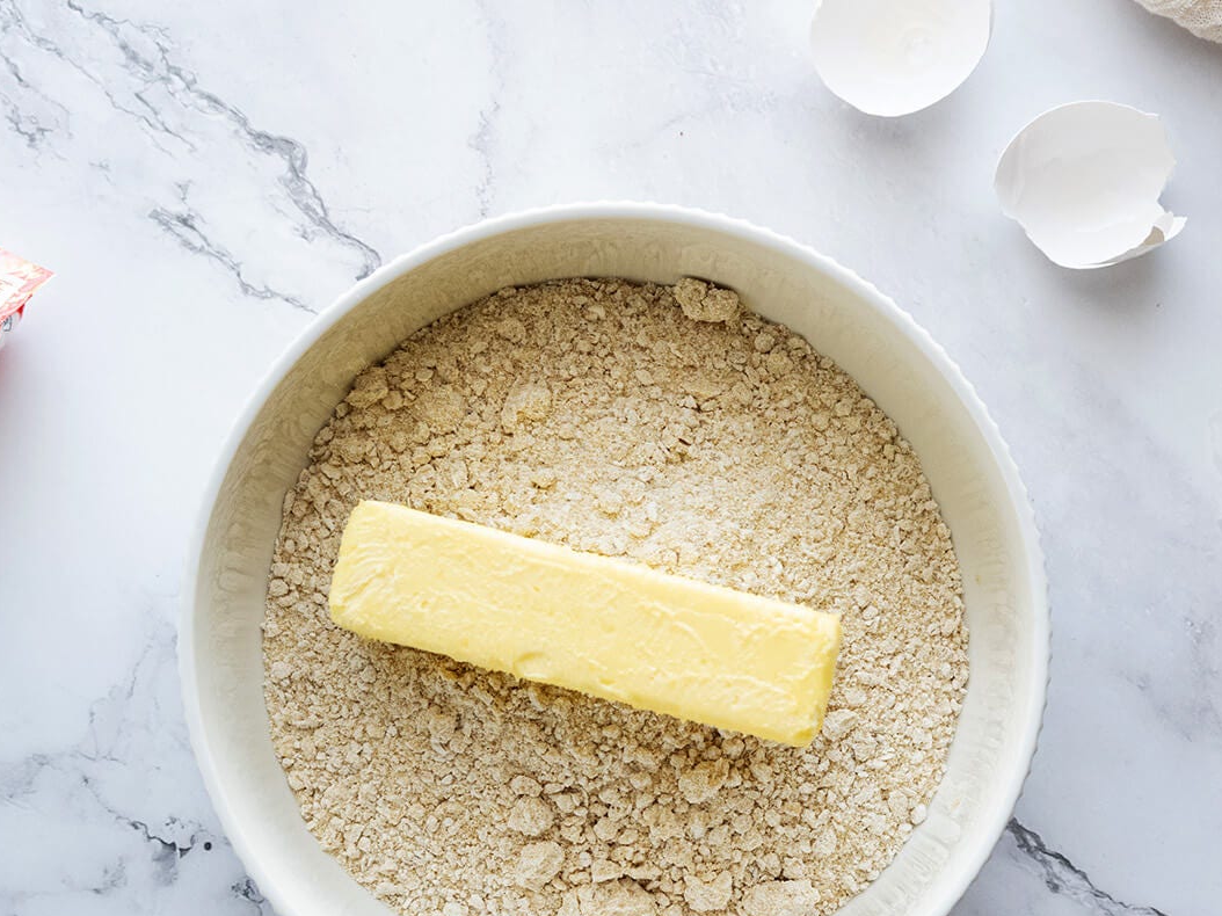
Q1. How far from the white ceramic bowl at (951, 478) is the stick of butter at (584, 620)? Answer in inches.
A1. The distance is about 3.9 inches.

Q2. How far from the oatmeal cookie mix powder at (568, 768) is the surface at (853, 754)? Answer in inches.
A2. The distance is about 2.7 inches.

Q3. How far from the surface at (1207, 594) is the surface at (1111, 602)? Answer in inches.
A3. The distance is about 1.0 inches.

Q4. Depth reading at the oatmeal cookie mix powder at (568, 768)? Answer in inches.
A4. 14.0 inches.

